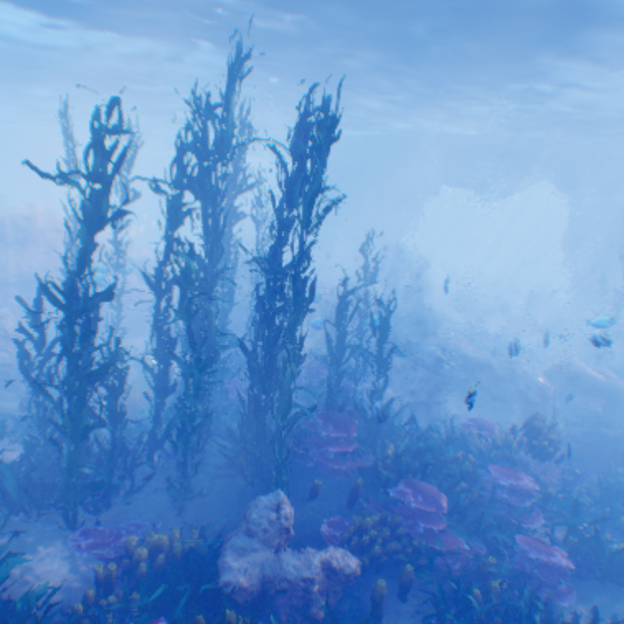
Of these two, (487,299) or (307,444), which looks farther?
(487,299)

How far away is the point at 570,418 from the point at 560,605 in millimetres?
10550

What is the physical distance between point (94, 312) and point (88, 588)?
14.5 ft

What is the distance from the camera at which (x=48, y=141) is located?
2242 inches

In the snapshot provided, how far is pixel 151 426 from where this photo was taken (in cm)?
1073

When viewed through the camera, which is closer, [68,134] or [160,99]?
[68,134]

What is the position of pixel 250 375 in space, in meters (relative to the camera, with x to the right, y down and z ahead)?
(-1.32, 1.36, 10.99)

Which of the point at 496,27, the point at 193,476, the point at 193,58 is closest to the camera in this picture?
the point at 193,476

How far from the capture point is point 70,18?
20.3 meters

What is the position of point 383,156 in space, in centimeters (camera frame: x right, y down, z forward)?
(496, -1090, 3811)

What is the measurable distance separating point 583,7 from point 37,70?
26554 mm

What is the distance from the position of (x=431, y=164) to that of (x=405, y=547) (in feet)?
105

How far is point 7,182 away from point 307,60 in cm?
5085

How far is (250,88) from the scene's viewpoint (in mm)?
28299

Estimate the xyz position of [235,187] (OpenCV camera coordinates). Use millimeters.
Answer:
(-2034, -3212, 13837)

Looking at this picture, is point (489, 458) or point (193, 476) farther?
point (489, 458)

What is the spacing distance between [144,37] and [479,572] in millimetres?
22254

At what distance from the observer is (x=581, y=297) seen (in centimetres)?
3468

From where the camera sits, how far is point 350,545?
8.88 m

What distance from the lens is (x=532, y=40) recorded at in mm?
18374

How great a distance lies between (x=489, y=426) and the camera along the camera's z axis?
1408 cm

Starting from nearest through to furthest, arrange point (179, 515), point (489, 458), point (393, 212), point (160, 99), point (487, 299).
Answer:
point (179, 515) → point (489, 458) → point (160, 99) → point (393, 212) → point (487, 299)

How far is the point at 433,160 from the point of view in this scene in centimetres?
3721
